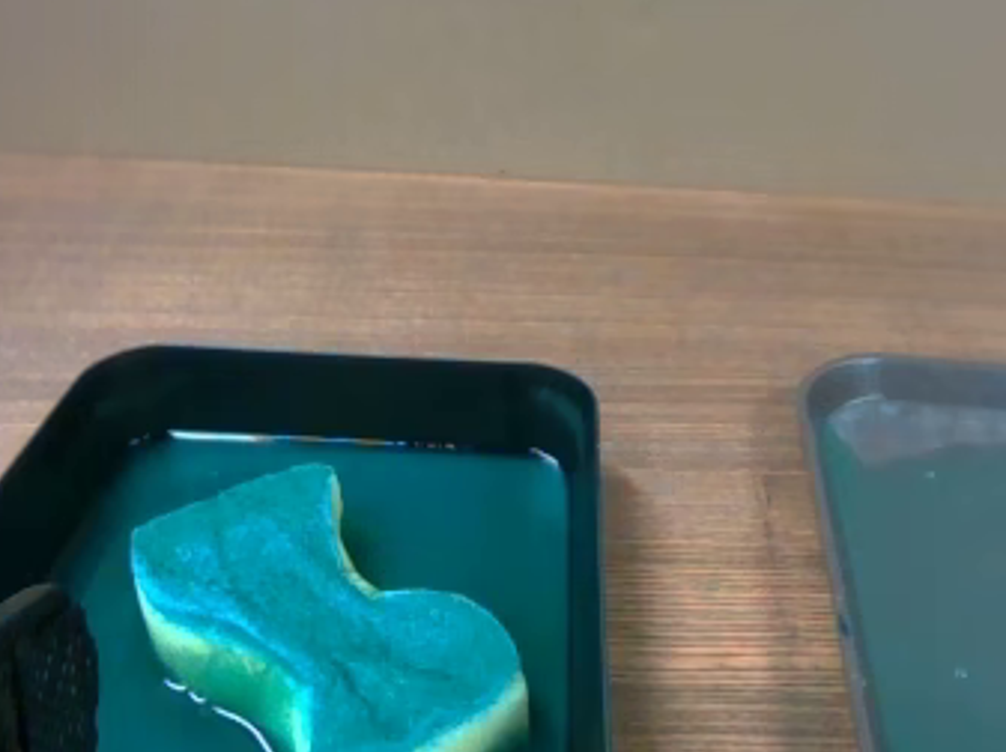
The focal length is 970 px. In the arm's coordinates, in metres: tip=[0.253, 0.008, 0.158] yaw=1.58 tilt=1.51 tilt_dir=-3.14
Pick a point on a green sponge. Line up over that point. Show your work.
Green sponge: at (374, 675)
Where the gripper would land: below the picture
Gap right in the picture ≈ -0.043 m
Gap up in the picture ≈ 0.102 m
Picture right, in the arm's axes = (cos(yaw), sin(yaw)) = (cos(1.58), sin(1.58)) = (-0.009, 1.000)
Picture up, in the arm's axes = (-sin(yaw), cos(yaw)) = (-1.000, -0.009)
Move = gap right × picture right + gap up × picture up = -0.043 × (-0.009, 1.000) + 0.102 × (-1.000, -0.009) = (-0.102, -0.044) m
Goal = tip + move = (0.253, 0.008) + (-0.102, -0.044) = (0.151, -0.036) m
Distance to move = √((-0.102)² + (-0.044)²) = 0.111 m
Lined up before the move (within 0.02 m)? 0.111 ≥ 0.02, so no
